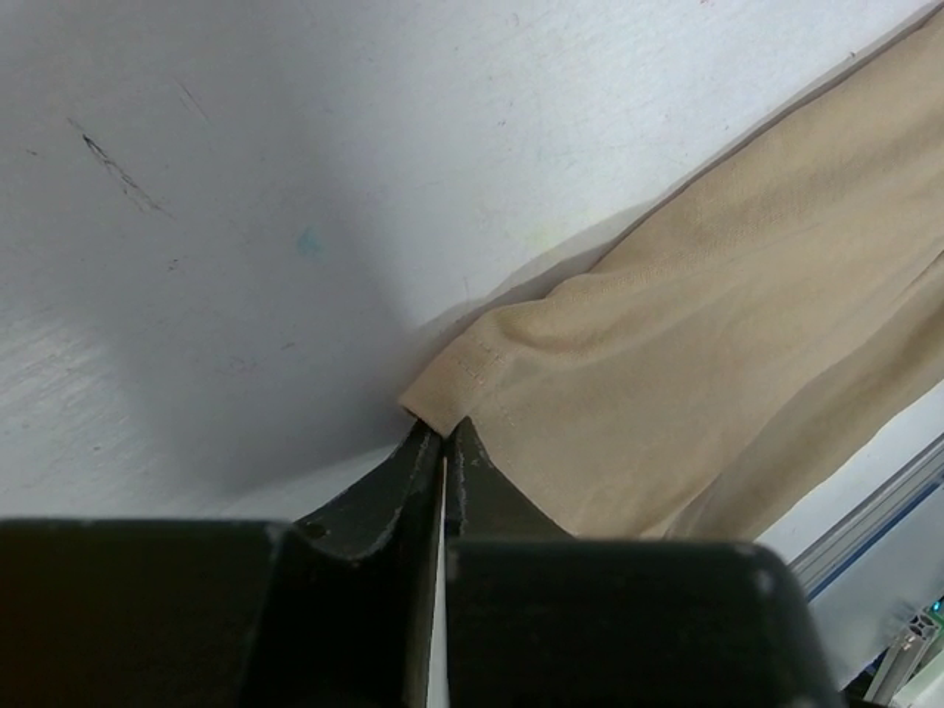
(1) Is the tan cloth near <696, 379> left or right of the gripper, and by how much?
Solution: Taken left-right from the claw, the tan cloth near <696, 379> is located 8.2cm to the right.
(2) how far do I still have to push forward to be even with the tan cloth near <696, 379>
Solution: In the gripper's forward direction, the gap from the tips to the tan cloth near <696, 379> measures 3.7cm.
